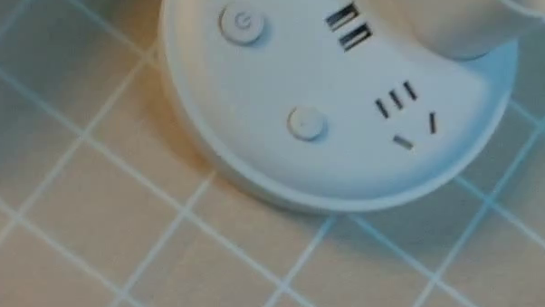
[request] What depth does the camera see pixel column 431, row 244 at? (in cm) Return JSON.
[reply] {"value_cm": 32.6}
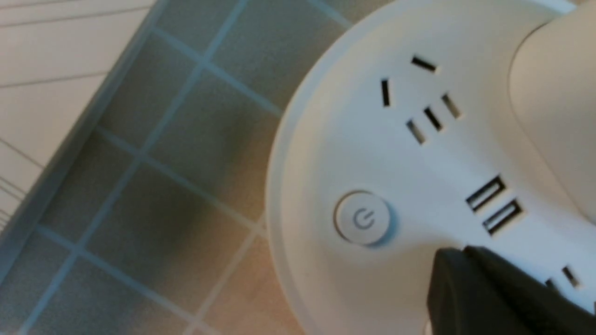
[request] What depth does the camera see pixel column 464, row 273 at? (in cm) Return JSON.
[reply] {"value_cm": 9.8}
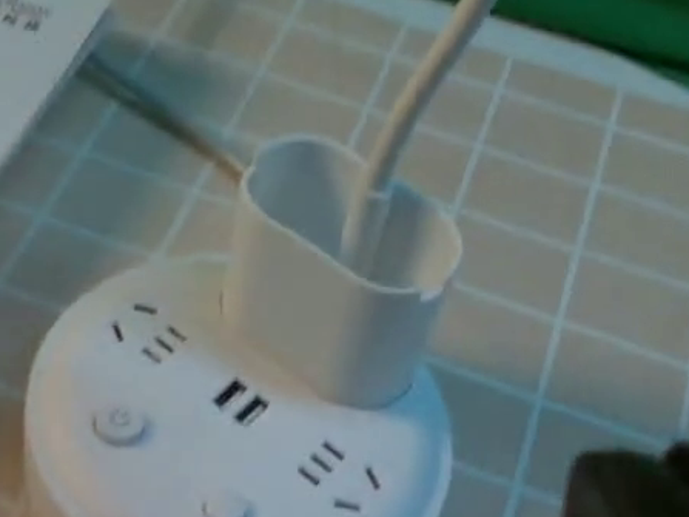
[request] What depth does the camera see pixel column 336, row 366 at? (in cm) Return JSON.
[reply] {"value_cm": 43.3}
